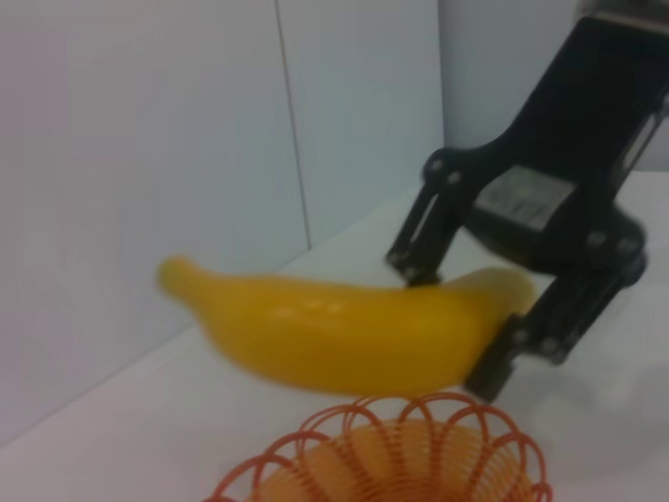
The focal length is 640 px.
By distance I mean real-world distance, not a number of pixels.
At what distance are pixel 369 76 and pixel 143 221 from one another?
360 mm

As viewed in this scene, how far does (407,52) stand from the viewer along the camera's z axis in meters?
0.811

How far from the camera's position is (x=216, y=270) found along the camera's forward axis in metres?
0.580

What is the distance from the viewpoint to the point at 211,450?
39.8 centimetres

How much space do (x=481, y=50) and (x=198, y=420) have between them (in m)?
0.660

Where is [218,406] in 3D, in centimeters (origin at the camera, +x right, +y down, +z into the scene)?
(-7.5, 10.5, 44.1)

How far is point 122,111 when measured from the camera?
0.469m

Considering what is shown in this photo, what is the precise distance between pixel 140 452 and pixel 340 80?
44.8 cm

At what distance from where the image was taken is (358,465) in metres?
0.321

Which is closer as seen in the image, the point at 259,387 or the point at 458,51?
the point at 259,387

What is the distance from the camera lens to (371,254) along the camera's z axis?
66.7 cm

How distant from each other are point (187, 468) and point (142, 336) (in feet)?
0.523

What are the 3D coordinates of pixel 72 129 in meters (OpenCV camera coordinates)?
(-0.174, -0.085, 0.438)

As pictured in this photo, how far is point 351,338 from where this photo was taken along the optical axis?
0.213 metres

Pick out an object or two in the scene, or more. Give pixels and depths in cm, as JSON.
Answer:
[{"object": "basket", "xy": [418, 460], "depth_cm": 32.5}, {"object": "white wall", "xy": [158, 157], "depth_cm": 50.2}, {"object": "banana", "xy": [335, 335], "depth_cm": 21.3}]

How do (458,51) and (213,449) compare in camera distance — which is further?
(458,51)

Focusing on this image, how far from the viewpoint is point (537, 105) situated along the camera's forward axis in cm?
24.7

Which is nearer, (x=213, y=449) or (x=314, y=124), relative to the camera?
(x=213, y=449)
